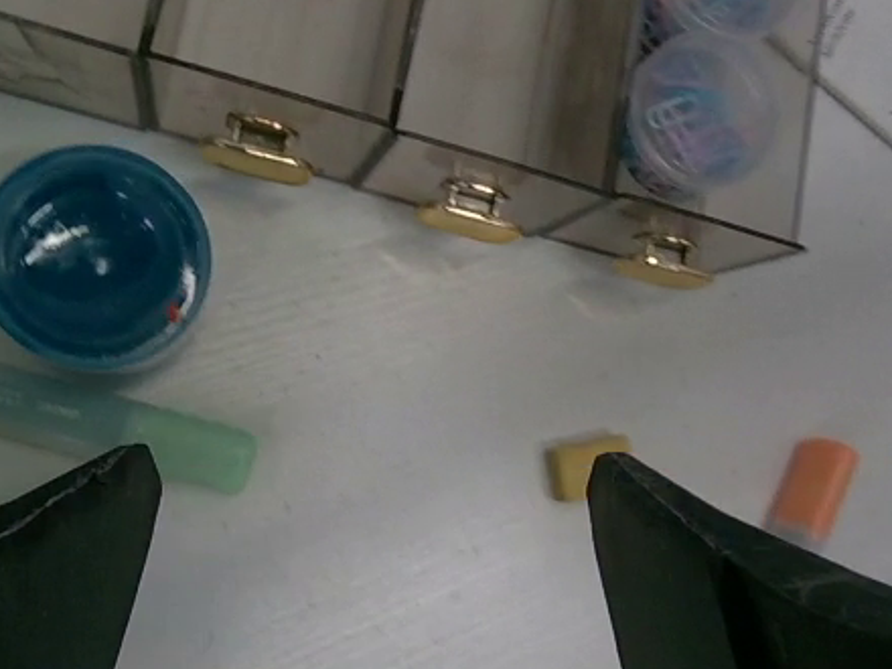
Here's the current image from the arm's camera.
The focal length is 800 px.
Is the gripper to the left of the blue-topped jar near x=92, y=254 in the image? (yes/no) no
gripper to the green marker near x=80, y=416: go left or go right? left
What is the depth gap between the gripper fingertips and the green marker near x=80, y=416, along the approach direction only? roughly 7.9cm
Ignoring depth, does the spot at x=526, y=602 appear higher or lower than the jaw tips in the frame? lower
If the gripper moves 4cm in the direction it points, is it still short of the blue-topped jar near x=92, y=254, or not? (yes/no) yes
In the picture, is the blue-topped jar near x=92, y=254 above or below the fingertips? above
